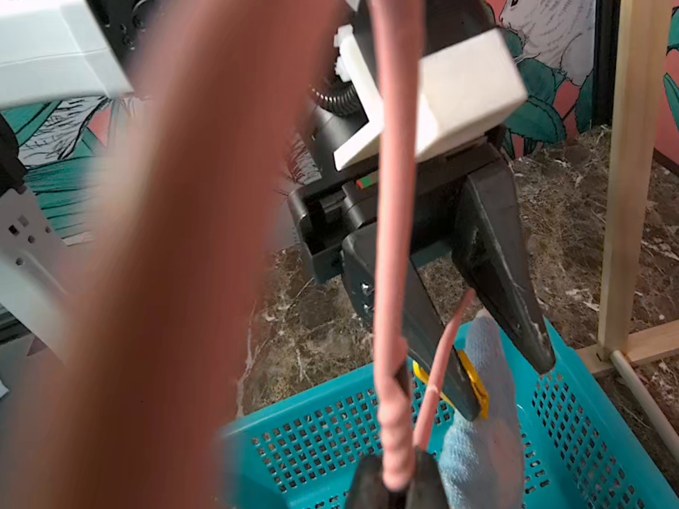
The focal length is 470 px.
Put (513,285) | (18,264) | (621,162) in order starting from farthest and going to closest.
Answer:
(18,264), (621,162), (513,285)

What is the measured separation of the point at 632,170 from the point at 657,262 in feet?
0.95

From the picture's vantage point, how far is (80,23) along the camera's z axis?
0.740ft

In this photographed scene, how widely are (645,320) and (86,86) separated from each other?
0.56 m

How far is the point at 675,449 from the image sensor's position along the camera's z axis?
1.329ft

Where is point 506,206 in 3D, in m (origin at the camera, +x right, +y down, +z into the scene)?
(0.069, -0.018, 0.183)

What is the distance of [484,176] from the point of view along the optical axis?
0.18 meters

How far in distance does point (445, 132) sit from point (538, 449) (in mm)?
423

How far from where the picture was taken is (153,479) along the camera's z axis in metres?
0.04

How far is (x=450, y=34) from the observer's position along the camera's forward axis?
0.11 meters

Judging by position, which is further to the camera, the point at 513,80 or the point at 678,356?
the point at 678,356

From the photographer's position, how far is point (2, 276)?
400mm

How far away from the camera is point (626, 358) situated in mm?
466

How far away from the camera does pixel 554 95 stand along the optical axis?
754 millimetres

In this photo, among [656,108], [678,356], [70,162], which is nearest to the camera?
[656,108]

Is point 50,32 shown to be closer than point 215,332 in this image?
No

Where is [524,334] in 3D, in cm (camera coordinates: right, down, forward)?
(7.4, 2.9, 18.1)

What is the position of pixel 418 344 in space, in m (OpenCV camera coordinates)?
(0.030, 0.031, 0.176)

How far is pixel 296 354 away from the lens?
63.1 cm

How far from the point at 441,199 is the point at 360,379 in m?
0.29

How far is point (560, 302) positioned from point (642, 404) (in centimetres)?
14.3

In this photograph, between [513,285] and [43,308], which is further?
[43,308]

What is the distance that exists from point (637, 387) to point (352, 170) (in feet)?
1.35
